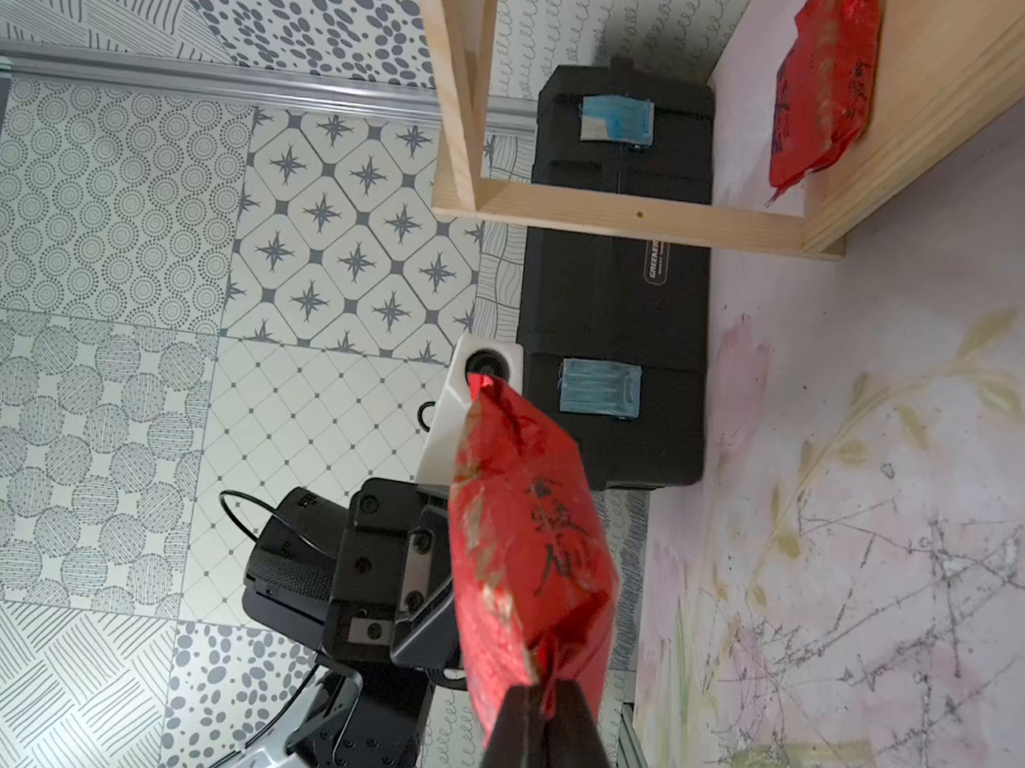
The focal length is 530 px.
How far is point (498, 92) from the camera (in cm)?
71.1
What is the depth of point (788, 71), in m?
0.274
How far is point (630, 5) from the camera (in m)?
0.550
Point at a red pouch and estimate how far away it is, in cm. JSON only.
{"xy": [825, 78], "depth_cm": 24.6}
